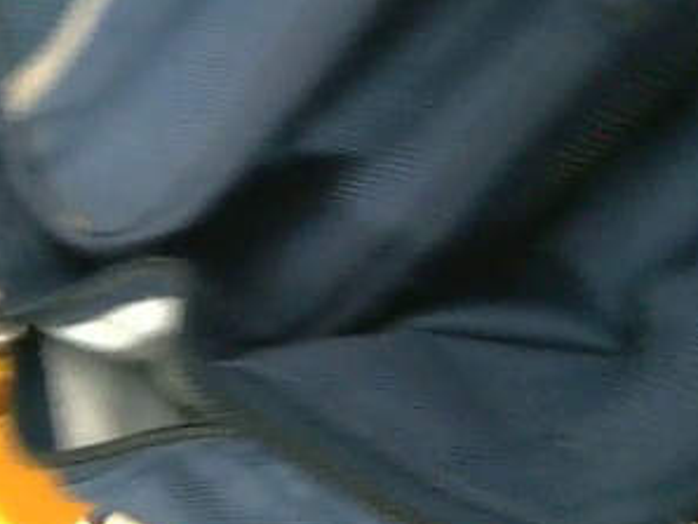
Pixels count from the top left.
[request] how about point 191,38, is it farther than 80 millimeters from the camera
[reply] Yep.
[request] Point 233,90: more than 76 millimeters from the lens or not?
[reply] Yep.
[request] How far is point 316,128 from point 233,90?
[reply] 16 millimeters.
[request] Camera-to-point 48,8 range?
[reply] 190 millimeters.
